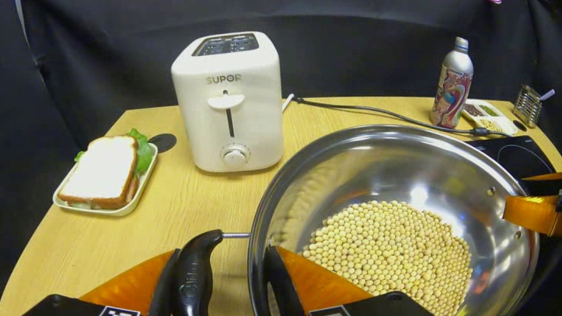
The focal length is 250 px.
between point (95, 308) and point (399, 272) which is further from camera point (399, 272)
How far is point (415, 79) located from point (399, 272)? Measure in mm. about 613 mm
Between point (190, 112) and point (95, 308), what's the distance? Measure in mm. about 230 mm
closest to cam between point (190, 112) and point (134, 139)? point (190, 112)
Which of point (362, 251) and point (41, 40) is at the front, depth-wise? point (362, 251)
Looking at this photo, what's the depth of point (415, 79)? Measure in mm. about 598 mm
